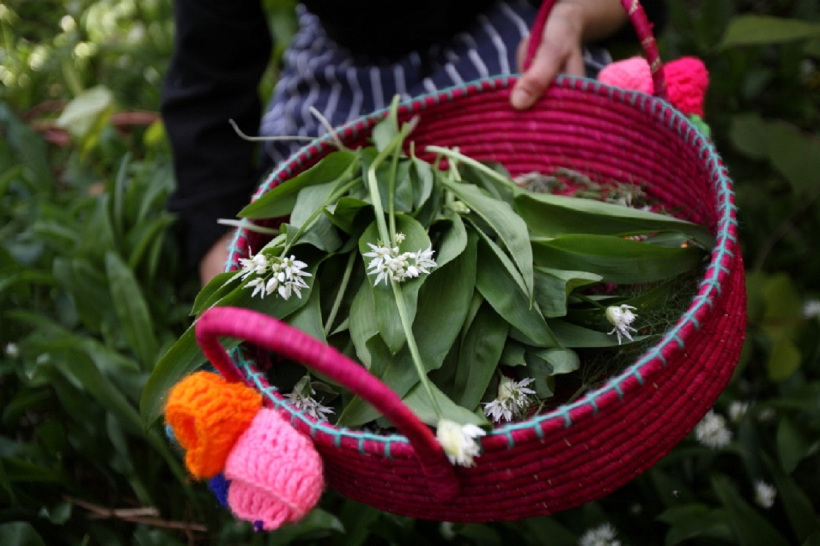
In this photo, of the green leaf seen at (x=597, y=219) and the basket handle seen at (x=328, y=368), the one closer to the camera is the basket handle.
